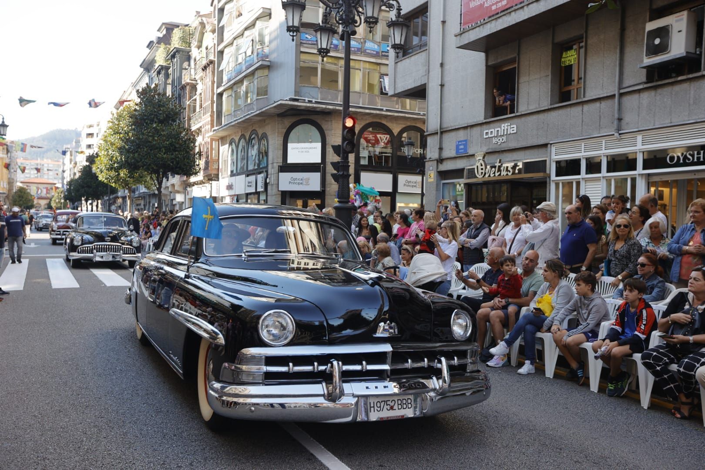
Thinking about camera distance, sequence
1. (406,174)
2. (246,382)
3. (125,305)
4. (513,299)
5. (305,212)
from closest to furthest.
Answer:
(246,382), (305,212), (513,299), (125,305), (406,174)

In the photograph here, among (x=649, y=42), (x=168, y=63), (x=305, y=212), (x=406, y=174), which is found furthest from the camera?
(x=168, y=63)

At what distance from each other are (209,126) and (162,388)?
148 feet

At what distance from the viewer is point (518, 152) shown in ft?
56.2

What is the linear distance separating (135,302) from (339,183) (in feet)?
20.1

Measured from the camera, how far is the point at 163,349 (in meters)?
5.60

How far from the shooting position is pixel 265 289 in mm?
4480

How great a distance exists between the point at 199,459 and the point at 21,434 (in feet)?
4.75

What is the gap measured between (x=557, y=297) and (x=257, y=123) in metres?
33.6

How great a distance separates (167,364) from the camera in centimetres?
660

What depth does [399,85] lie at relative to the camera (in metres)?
22.8

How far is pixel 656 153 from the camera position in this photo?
1337 cm

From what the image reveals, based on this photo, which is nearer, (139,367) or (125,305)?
(139,367)

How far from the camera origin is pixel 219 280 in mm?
4816

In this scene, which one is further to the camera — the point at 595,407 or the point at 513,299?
the point at 513,299

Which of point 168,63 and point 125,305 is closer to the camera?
point 125,305

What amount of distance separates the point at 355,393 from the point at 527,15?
13.8 meters

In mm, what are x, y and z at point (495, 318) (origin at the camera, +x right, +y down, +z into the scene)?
(1701, 997, 7441)

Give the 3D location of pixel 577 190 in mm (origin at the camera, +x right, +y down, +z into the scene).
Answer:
(5612, -1101, 15586)

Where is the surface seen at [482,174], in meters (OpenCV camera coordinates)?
(3.83, -1.77, 18.38)

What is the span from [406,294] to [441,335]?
15.4 inches

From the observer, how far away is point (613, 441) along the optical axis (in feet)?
15.3

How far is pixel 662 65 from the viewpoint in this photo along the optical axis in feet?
43.1
